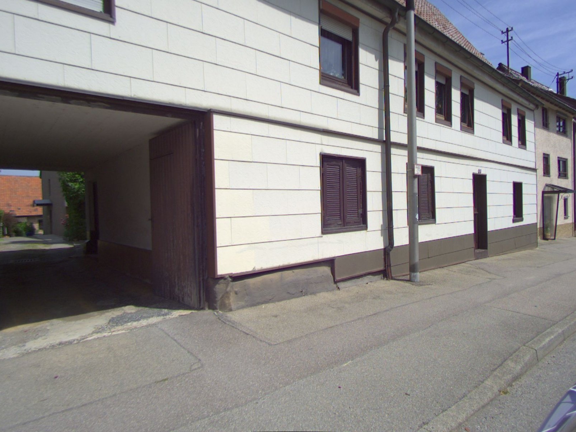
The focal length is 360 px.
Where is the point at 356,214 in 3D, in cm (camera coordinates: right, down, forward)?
(120, -3, 623)

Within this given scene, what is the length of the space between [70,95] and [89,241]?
7.48 metres

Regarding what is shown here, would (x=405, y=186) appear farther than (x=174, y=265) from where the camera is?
Yes

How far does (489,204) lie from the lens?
9945 mm

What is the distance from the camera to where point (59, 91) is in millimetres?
3497

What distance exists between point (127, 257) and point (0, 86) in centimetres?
445

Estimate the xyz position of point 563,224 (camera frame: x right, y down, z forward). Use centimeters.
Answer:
(1491, 43, 1906)

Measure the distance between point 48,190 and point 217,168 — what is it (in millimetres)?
29271

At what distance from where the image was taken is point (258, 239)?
192 inches

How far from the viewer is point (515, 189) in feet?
37.8

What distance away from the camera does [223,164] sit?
450 cm

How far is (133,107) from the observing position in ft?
12.9

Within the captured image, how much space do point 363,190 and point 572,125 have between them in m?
21.0

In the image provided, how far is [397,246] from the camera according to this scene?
7.03m

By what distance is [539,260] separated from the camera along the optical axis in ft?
32.0

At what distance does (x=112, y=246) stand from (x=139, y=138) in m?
3.21

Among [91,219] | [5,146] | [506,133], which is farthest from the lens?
[506,133]

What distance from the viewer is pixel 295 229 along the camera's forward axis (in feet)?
17.4

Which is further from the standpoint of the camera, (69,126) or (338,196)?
(338,196)

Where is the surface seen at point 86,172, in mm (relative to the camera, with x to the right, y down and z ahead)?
(-5609, -1172, 10034)

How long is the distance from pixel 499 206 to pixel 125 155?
10.3 meters

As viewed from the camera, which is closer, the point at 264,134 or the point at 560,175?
the point at 264,134

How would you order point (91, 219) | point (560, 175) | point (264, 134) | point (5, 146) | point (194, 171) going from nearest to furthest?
1. point (194, 171)
2. point (264, 134)
3. point (5, 146)
4. point (91, 219)
5. point (560, 175)
